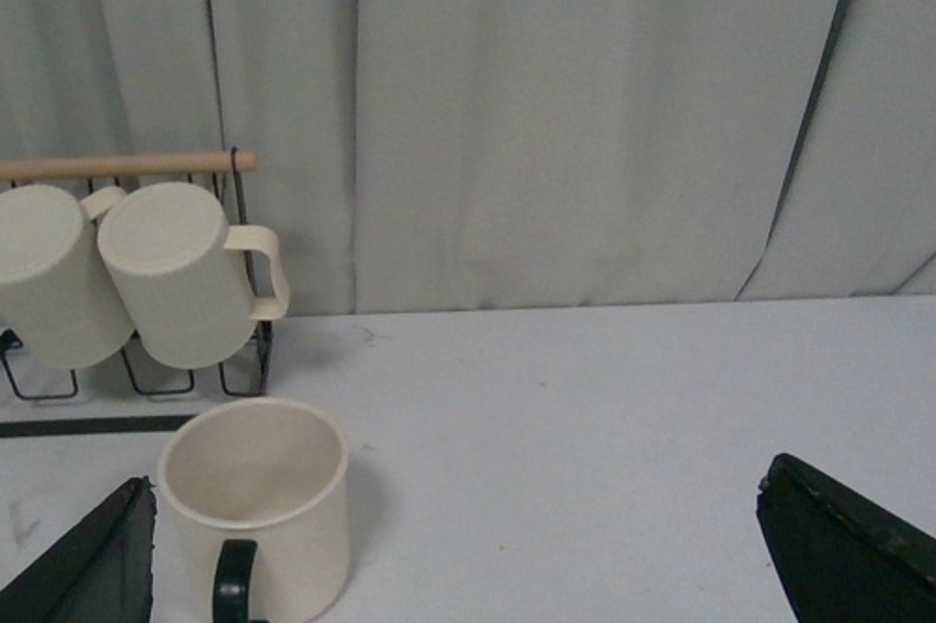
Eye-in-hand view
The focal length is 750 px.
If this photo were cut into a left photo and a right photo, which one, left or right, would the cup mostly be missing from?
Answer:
right
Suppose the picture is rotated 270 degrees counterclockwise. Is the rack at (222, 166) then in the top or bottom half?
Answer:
top
